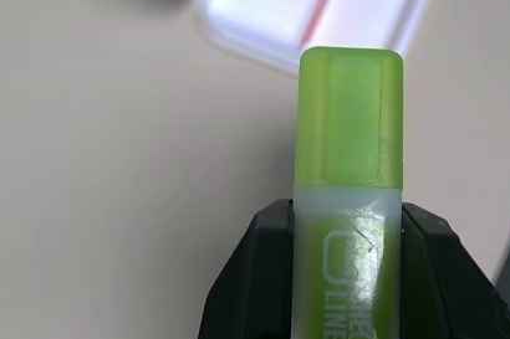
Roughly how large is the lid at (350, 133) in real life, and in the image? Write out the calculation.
True size ≈ 3.0 cm
Edges: (349, 185), (352, 49)
Apparent size = √((352 − 349)² + (185 − 49)²) = 136 px
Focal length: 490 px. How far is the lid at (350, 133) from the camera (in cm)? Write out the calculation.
Depth = focal length × true size / apparent size = 490 × 3.0 / 136 = 10.8 cm
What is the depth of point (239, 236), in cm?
19.0
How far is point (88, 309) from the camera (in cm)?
18.4
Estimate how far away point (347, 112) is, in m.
0.105
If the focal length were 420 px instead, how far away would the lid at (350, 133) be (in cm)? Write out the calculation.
Depth = focal length × true size / apparent size = 420 × 3.0 / 136 = 9.3 cm
